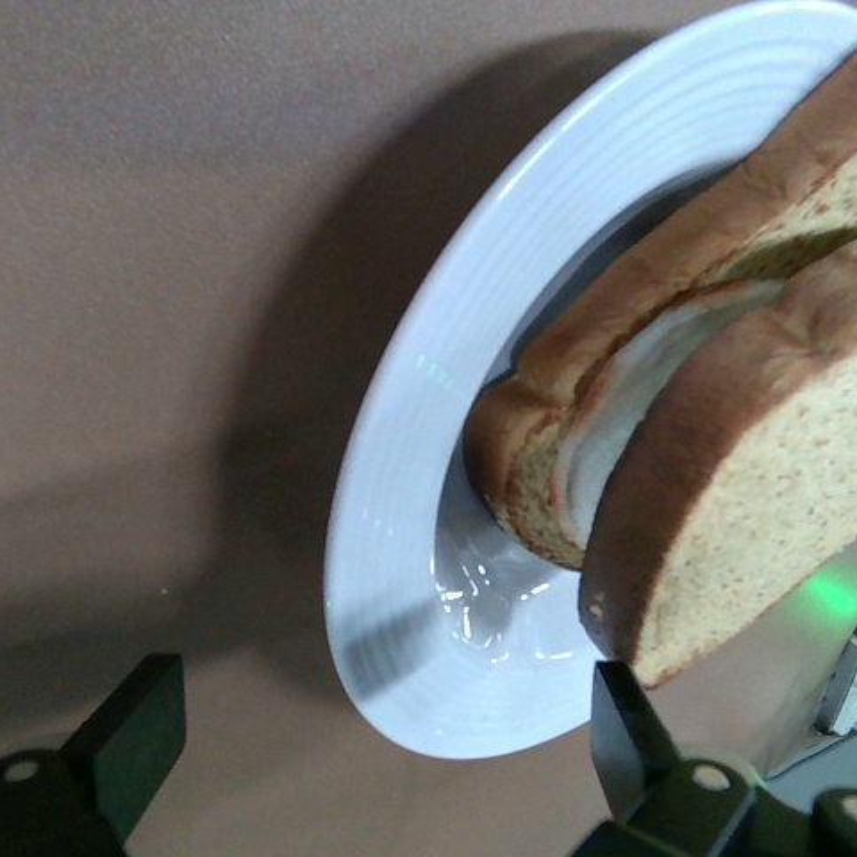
The answer for where the plate seen at (465, 656) is vertically in the image relative to the bread seen at (852, 165) is down.
Compared with the bread seen at (852, 165), the plate seen at (465, 656) sits to the left in the photo.
